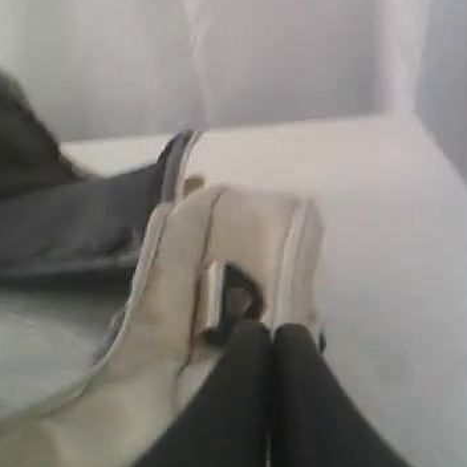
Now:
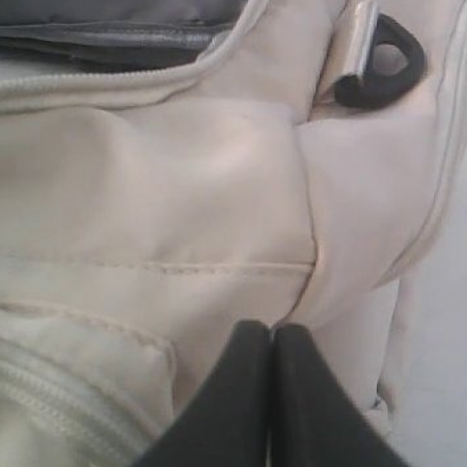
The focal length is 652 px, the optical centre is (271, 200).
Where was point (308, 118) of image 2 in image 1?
[188, 358]
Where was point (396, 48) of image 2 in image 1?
[242, 289]
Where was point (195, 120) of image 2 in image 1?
[108, 409]
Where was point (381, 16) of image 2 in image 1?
[228, 266]
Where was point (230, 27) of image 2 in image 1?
[126, 252]
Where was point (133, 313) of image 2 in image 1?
out of view
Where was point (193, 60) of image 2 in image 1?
[101, 276]
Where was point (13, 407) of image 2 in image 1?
out of view
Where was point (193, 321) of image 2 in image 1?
out of view
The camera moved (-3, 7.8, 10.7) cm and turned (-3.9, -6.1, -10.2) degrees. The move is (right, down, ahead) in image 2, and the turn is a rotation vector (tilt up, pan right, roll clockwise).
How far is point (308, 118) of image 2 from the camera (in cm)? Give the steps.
Match in image 1: (188, 358)
Lens distortion: small
With the camera's turn undone = (188, 358) rotated by (3.9, 6.1, 10.2) degrees = (236, 300)
Disparity in y = 300 - 118 = 182 px
Pixels from centre = 300 - 200 = 100 px
Depth = (focal length × move down - pixels from centre × move ahead) / disparity = (652 × 7.8 - 100 × 10.7) / 182 = (5085.6 - 1070) / 182 = 4015.6 / 182 = 22.1 cm
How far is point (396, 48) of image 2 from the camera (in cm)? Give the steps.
Match in image 1: (242, 289)
Lens distortion: small
With the camera's turn undone = (242, 289) rotated by (3.9, 6.1, 10.2) degrees = (300, 244)
Disparity in y = 244 - 48 = 196 px
Pixels from centre = 244 - 200 = 44 px
Depth = (focal length × move down - pixels from centre × move ahead) / disparity = (652 × 7.8 - 44 × 10.7) / 196 = (5085.6 - 470.8) / 196 = 4614.8 / 196 = 23.5 cm
